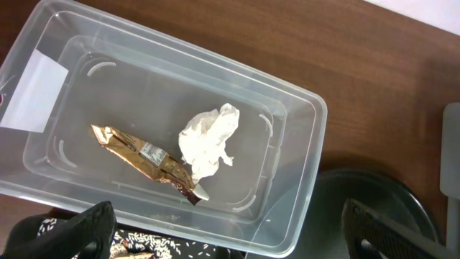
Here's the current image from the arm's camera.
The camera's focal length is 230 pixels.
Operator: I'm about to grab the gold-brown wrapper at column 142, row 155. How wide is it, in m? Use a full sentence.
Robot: Side to side, the width of the gold-brown wrapper at column 142, row 155 is about 0.037 metres.
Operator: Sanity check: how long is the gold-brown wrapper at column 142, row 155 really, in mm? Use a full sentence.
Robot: The estimate for the length of the gold-brown wrapper at column 142, row 155 is 137 millimetres.
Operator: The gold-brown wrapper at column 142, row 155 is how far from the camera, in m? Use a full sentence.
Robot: The gold-brown wrapper at column 142, row 155 is at a depth of 0.296 metres.
